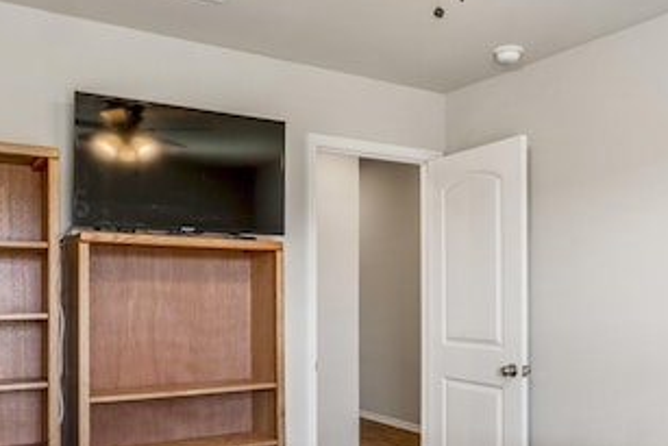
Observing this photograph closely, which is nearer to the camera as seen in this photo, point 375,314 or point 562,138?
point 562,138

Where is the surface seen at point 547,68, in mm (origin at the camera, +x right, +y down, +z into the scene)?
(1048, -745, 3413)

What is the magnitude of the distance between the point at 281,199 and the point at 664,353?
1814mm

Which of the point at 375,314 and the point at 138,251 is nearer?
the point at 138,251

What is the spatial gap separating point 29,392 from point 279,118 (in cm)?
174

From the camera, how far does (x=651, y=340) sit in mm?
2801

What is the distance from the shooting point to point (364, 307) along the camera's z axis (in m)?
7.14

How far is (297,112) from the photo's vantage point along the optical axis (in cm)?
359

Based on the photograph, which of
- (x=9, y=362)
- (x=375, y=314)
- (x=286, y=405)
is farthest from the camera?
(x=375, y=314)

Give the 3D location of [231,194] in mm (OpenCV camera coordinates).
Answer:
(-455, -116, 3113)

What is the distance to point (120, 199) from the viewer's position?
9.39ft

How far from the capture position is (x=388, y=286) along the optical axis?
22.5 feet

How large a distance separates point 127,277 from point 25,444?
796 millimetres

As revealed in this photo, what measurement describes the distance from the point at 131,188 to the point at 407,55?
4.87ft

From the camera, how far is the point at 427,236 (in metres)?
3.85

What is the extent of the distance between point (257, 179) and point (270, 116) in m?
0.47

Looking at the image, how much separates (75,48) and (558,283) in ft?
7.93

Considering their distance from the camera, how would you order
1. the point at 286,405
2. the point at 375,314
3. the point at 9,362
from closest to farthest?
the point at 9,362, the point at 286,405, the point at 375,314

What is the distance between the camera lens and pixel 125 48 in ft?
10.4

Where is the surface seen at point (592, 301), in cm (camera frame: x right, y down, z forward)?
(119, 36, 307)

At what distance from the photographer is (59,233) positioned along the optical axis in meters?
2.63

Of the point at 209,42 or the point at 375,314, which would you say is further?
the point at 375,314

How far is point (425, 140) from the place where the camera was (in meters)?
4.01
